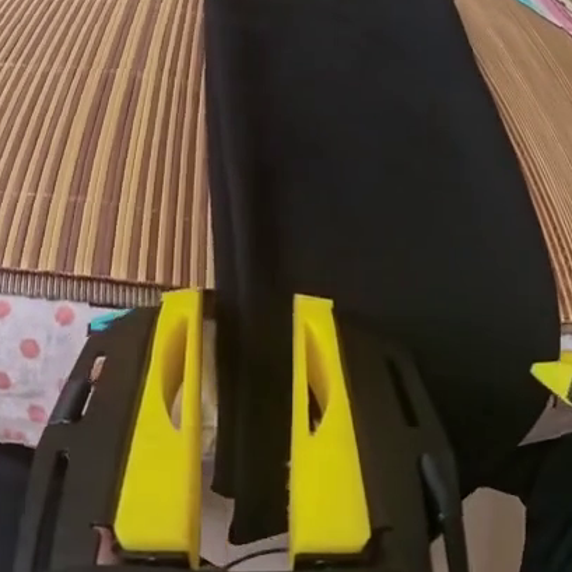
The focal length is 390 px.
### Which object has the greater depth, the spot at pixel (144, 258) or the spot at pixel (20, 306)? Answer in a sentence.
Looking at the spot at pixel (144, 258) and the spot at pixel (20, 306), the one further back is the spot at pixel (144, 258).

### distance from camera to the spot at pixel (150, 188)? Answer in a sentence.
The spot at pixel (150, 188) appears at a camera distance of 19.3 centimeters.

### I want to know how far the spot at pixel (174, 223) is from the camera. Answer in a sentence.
The range from the camera to the spot at pixel (174, 223) is 19.1 centimeters.

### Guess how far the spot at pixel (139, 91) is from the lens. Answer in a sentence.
The range from the camera to the spot at pixel (139, 91) is 21.7 centimeters.

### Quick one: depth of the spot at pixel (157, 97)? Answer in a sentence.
By my estimate, the spot at pixel (157, 97) is 22.0 centimeters from the camera.

